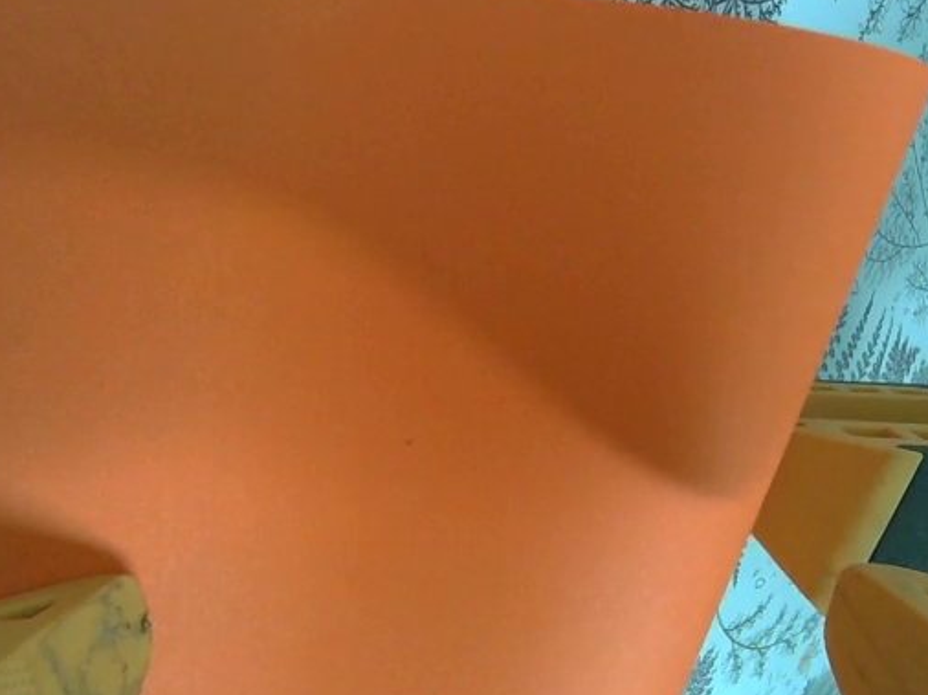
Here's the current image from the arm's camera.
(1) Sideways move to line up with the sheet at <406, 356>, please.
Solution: 0.012 m left
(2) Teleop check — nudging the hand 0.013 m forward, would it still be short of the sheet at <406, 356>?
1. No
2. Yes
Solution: 2. Yes
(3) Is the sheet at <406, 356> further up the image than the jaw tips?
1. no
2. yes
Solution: 2. yes
